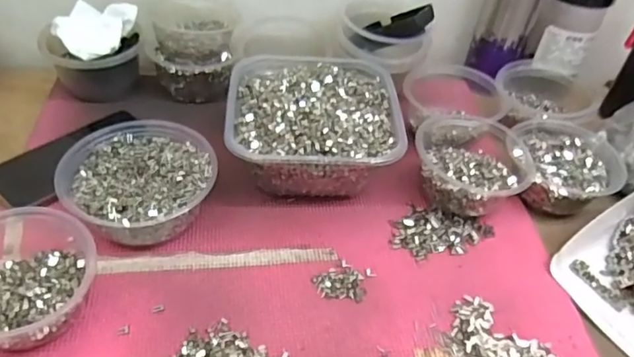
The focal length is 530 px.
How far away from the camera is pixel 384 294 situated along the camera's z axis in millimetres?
467

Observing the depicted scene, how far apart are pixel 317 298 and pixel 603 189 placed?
1.053 ft

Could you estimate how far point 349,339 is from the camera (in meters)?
0.43

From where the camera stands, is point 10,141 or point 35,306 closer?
point 35,306

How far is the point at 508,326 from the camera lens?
0.46 meters

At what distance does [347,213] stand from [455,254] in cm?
11.2

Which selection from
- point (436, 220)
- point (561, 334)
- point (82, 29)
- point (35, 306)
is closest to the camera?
point (35, 306)

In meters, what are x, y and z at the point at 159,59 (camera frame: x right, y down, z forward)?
(-0.184, -0.139, 0.619)

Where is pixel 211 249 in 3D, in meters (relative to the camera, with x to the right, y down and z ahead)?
(-0.097, 0.066, 0.490)

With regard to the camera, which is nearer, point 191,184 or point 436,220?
point 191,184

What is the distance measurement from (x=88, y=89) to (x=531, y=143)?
0.51 meters

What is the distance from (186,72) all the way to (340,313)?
33.5cm

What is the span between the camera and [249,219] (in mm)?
518

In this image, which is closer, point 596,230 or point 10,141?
point 596,230

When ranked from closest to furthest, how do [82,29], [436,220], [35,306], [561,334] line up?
[35,306], [561,334], [436,220], [82,29]

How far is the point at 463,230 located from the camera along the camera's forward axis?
1.721ft

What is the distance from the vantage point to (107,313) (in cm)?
43.8

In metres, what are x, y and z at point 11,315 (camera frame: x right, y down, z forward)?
(-0.225, 0.101, 0.391)

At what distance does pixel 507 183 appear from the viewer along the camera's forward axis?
1.705ft

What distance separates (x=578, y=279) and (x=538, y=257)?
3.9 cm

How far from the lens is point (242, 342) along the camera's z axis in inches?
16.57

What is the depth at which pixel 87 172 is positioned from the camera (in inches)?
19.09

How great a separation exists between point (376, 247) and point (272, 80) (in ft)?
0.69
